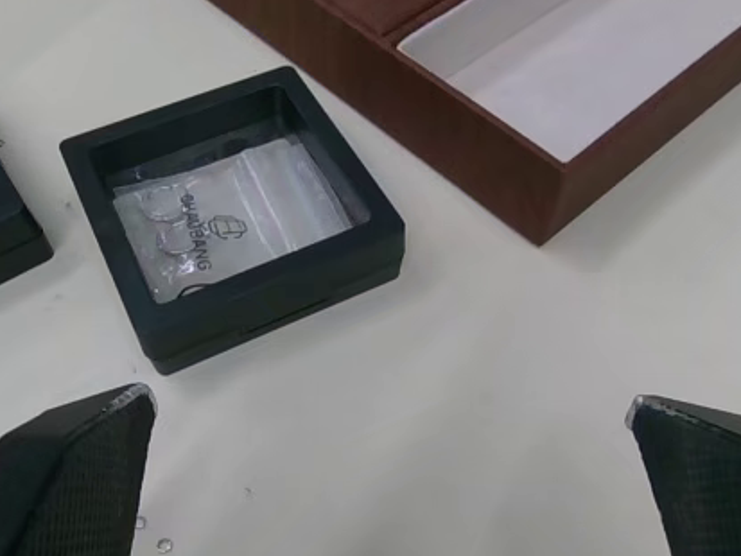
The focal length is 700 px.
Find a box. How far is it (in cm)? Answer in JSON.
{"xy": [173, 156], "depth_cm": 19.3}
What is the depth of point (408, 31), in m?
0.192
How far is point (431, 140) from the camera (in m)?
0.193
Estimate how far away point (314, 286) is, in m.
0.167
